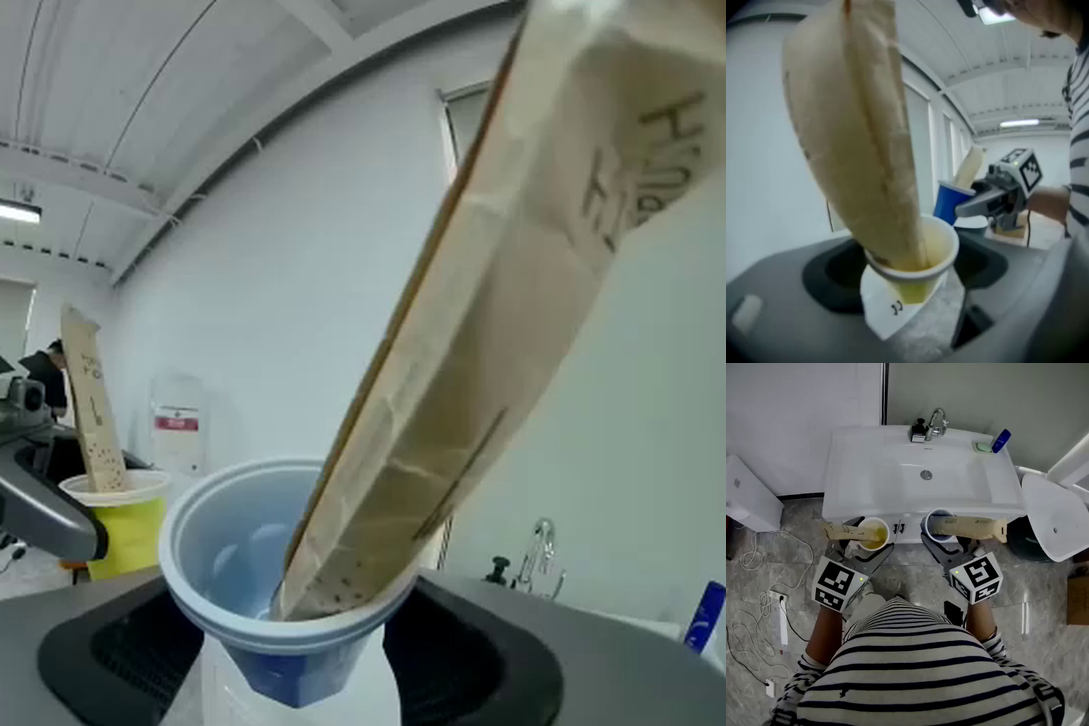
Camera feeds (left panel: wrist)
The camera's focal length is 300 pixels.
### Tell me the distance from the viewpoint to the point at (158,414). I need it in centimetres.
104 cm

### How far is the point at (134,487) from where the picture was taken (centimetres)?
14 cm

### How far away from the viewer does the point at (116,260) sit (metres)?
2.70 m

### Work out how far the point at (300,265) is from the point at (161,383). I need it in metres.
0.78 m

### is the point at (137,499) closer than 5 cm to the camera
No

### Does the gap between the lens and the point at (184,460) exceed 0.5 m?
Yes

